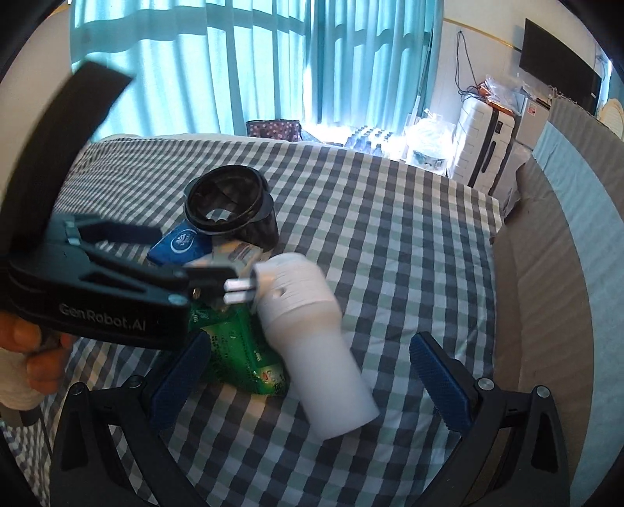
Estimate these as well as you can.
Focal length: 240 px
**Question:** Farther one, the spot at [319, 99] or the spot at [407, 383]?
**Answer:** spot at [319, 99]

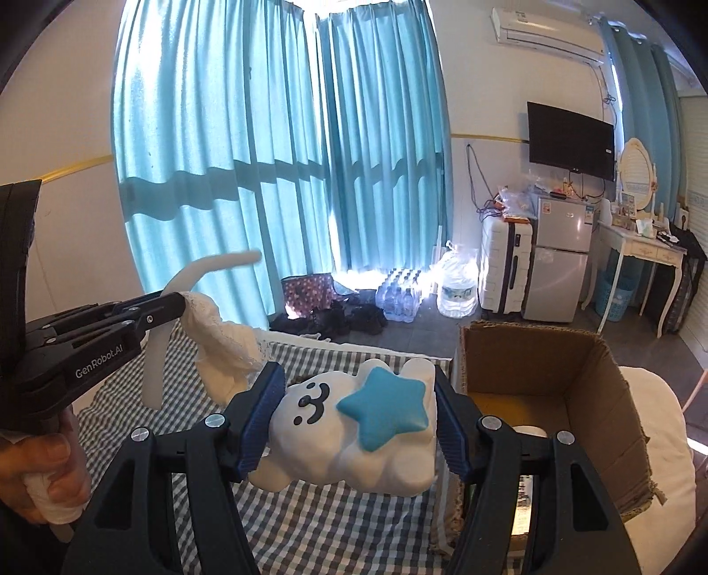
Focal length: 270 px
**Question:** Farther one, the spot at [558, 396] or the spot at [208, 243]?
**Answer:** spot at [208, 243]

